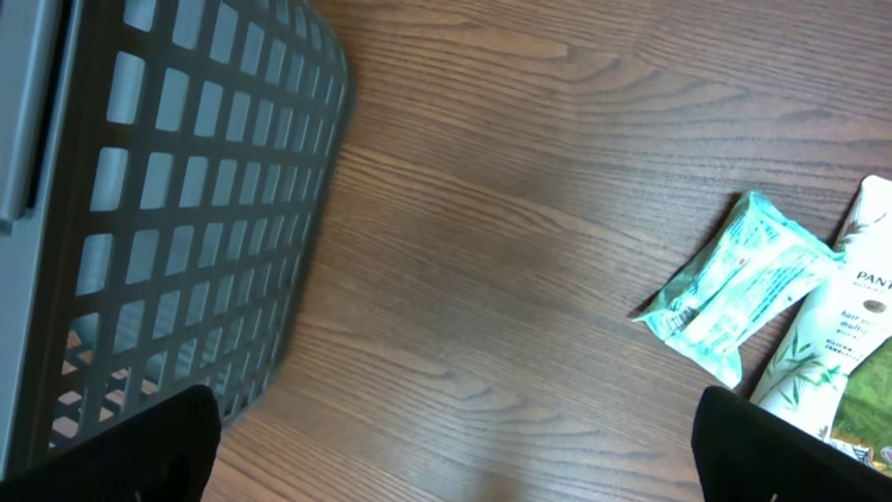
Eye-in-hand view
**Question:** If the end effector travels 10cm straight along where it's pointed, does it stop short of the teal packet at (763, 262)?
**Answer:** Yes.

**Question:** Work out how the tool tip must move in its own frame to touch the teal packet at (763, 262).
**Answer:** 21.5cm to the right; 6.8cm down; 20.1cm forward.

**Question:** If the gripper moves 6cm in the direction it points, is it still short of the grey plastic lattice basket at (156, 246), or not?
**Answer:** Yes.

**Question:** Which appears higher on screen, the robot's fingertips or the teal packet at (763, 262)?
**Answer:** The teal packet at (763, 262).

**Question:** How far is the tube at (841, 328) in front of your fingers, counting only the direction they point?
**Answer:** ~16.9cm.

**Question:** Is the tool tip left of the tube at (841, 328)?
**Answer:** Yes.

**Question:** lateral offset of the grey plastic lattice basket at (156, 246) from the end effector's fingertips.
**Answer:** 13.7cm to the left.

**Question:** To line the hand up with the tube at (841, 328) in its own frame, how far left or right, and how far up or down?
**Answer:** 25.5cm to the right; 10.0cm down.

